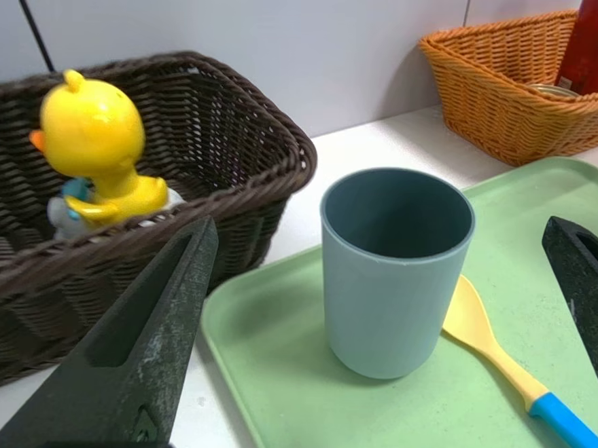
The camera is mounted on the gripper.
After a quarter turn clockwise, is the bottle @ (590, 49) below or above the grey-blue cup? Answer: below
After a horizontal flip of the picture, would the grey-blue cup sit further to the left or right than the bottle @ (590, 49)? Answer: right
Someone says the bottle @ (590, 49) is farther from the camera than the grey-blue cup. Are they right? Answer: yes
